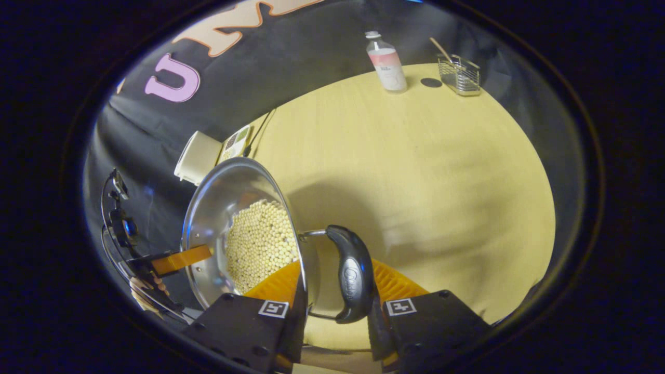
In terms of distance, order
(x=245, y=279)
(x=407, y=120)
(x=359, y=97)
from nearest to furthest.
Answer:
(x=245, y=279) < (x=407, y=120) < (x=359, y=97)

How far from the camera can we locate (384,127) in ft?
0.955

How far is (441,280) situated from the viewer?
163mm

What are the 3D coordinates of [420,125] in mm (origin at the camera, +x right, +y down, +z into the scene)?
(162, -137, 257)

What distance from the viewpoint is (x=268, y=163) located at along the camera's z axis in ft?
1.319

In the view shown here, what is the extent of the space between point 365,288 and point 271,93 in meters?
0.602

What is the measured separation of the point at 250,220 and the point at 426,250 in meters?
0.258

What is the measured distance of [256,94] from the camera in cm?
42.6

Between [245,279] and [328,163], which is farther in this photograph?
[328,163]

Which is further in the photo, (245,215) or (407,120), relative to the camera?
(407,120)

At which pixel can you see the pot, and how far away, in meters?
[218, 202], 0.227 meters

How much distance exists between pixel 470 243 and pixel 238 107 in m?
0.747

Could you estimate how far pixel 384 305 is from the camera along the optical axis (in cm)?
6.2

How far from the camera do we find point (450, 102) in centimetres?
24.0

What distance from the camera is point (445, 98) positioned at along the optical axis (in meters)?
0.247

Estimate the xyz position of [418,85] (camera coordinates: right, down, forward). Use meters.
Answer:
(0.208, -0.291, 0.289)

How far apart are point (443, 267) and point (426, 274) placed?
1.01 inches

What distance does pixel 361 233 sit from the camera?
0.241 m
